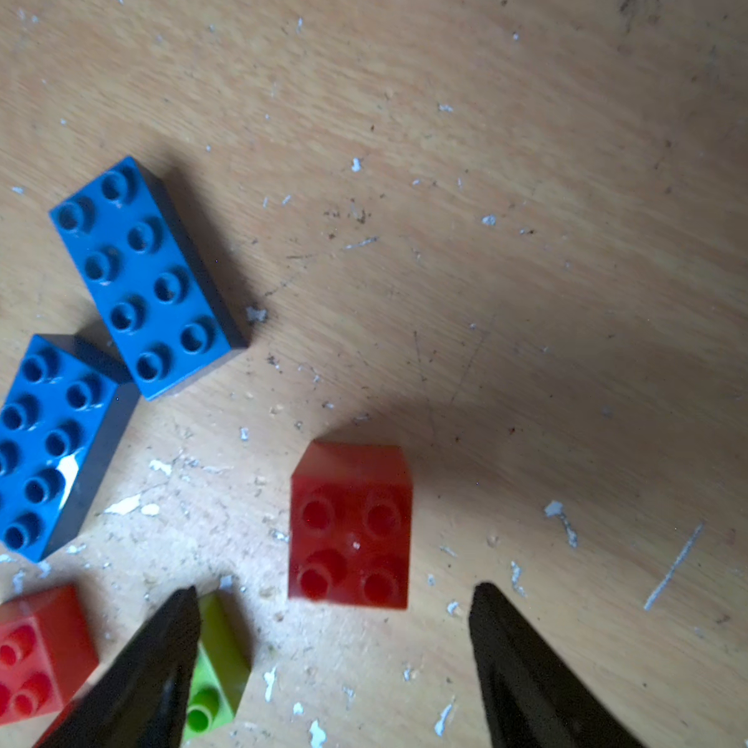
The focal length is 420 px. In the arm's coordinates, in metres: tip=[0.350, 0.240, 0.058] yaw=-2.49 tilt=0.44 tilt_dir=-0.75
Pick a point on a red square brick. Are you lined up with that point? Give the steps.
Red square brick: at (349, 524)
Going straight down, the gripper lands at: (327, 589)
Error right in the image ≈ 0.006 m
Error up in the image ≈ 0.014 m
Image right, in the arm's axes = (cos(yaw), sin(yaw)) = (cos(-2.49), sin(-2.49)) = (-0.795, -0.606)
Image up, in the arm's axes = (-sin(yaw), cos(yaw)) = (0.606, -0.795)
Move = error right × image right + error up × image up = 0.006 × (-0.795, -0.606) + 0.014 × (0.606, -0.795) = (0.004, -0.015) m
Goal = tip + move = (0.350, 0.240) + (0.004, -0.015) = (0.354, 0.225) m
Length of the move = √(0.004² + (-0.015)²) = 0.016 m
Lined up (within 0.02 m)? 0.016 < 0.02, so yes
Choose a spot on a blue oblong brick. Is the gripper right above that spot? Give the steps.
Blue oblong brick: at (47, 447)
Going straight down, the gripper lands at: (327, 589)
Error right in the image ≈ -0.088 m
Error up in the image ≈ 0.027 m
Image right, in the arm's axes = (cos(yaw), sin(yaw)) = (cos(-2.49), sin(-2.49)) = (-0.795, -0.606)
Image up, in the arm's axes = (-sin(yaw), cos(yaw)) = (0.606, -0.795)
Move = error right × image right + error up × image up = -0.088 × (-0.795, -0.606) + 0.027 × (0.606, -0.795) = (0.086, 0.032) m
Goal = tip + move = (0.350, 0.240) + (0.086, 0.032) = (0.436, 0.272) m
Length of the move = √(0.086² + 0.032²) = 0.092 m
Lined up (within 0.02 m)? 0.092 ≥ 0.02, so no
